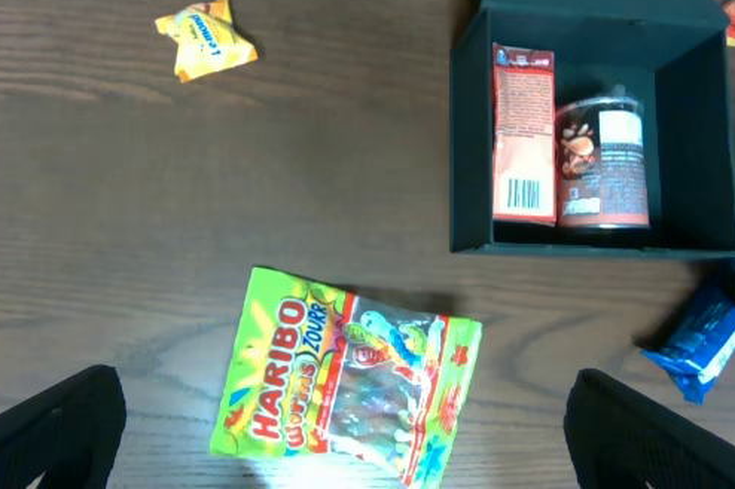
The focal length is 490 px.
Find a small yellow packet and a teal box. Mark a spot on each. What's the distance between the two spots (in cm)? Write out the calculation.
Small yellow packet: at (213, 49), depth ~ 38.0 cm
Teal box: at (621, 11), depth ~ 37.1 cm
Difference in the image plane ~ 31.9 cm
Depth difference = 38.0 - 37.1 = 0.9 cm
Total distance = sqrt(difference in the image plane**2 + depth difference**2) = sqrt(31.9**2 + 0.9**2) = 31.9 cm
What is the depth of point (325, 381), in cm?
36.4
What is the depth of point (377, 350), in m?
0.371
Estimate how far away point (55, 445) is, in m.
0.075
